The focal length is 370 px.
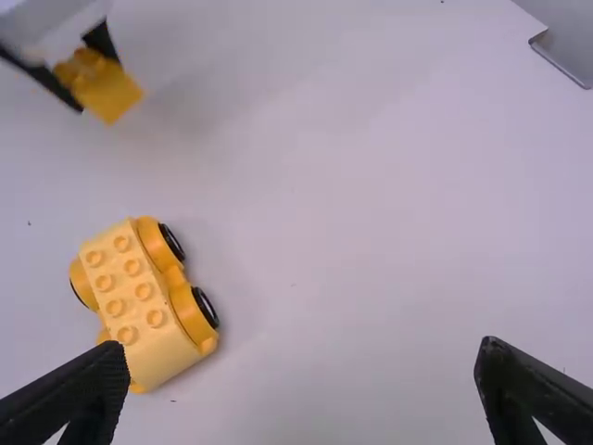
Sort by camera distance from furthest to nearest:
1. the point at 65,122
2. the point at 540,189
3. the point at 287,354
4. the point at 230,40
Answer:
the point at 230,40 → the point at 65,122 → the point at 540,189 → the point at 287,354

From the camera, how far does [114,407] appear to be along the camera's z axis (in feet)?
0.292

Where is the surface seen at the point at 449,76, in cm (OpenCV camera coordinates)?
(12.4, -12.2, 29.4)

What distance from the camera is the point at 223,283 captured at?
0.229 metres

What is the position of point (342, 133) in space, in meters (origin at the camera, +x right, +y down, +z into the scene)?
(0.034, -0.071, 0.274)

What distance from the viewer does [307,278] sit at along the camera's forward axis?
0.751 feet

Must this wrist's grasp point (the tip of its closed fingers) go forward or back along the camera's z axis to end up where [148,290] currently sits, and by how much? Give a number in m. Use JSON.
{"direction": "forward", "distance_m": 0.090}

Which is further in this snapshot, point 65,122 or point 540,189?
point 65,122

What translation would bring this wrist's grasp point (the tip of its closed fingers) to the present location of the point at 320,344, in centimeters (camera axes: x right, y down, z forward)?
(1.2, 3.4, 11.8)

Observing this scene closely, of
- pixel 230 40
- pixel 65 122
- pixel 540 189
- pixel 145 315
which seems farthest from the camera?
pixel 230 40

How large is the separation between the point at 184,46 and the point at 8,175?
0.570ft

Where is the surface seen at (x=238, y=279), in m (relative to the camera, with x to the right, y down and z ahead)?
(-0.037, 0.033, 0.230)

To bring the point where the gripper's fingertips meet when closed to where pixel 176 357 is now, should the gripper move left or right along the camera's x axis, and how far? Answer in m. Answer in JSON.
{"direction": "left", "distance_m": 0.063}

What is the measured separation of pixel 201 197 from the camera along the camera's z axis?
0.255 m

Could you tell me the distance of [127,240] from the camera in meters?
0.196

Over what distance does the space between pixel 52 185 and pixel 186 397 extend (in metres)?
0.181

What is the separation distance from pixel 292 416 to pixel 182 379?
6.6cm

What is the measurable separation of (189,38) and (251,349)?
0.271 metres

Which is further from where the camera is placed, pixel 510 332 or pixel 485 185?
pixel 485 185

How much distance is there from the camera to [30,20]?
0.447 feet

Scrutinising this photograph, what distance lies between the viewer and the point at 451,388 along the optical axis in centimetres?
20.1

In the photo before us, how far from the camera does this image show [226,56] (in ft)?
1.017

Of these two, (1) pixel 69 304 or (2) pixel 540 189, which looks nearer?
(1) pixel 69 304

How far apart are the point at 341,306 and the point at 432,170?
0.118m

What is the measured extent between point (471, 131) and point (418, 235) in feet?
0.321

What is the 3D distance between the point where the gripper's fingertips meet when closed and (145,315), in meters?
0.115

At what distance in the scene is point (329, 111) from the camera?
0.926 ft
